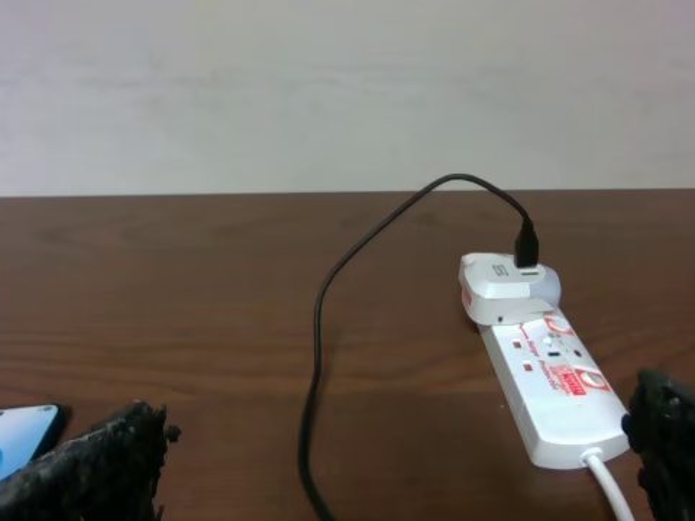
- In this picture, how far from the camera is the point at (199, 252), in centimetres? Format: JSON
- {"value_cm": 48.2}
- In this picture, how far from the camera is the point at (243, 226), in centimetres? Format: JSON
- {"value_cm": 53.3}
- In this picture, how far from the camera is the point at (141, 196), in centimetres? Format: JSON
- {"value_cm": 60.1}
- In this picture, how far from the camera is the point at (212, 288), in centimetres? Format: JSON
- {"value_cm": 42.9}
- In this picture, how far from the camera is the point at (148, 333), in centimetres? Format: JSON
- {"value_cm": 37.7}
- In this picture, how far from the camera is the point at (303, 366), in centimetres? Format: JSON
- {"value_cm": 34.3}
